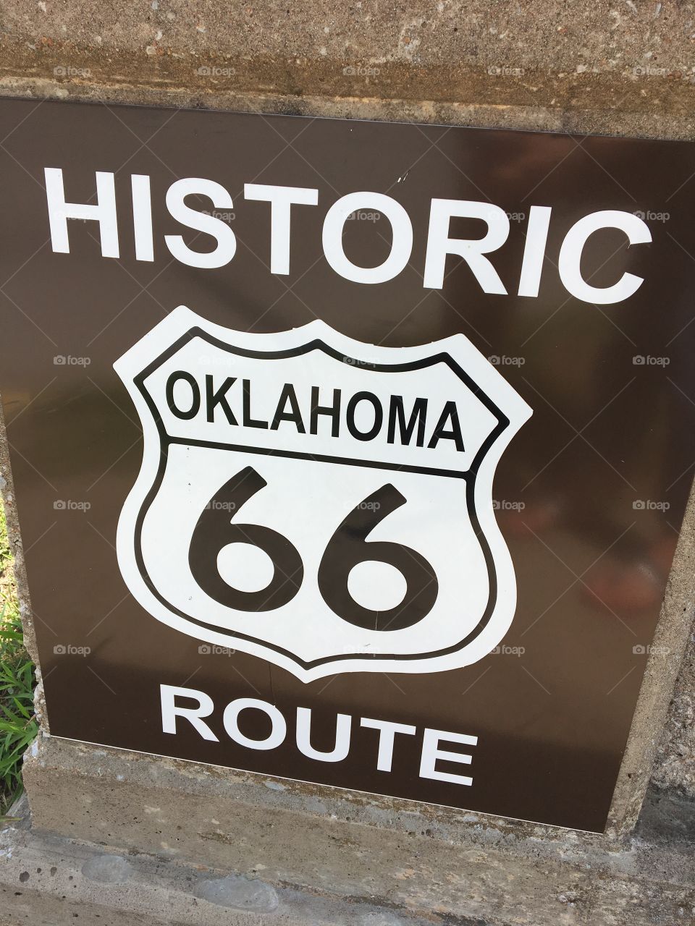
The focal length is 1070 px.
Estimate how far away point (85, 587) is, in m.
0.983
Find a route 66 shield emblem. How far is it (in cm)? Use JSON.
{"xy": [318, 495], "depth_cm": 90.9}
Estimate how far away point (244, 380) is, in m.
0.878
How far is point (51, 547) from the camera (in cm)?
97.1
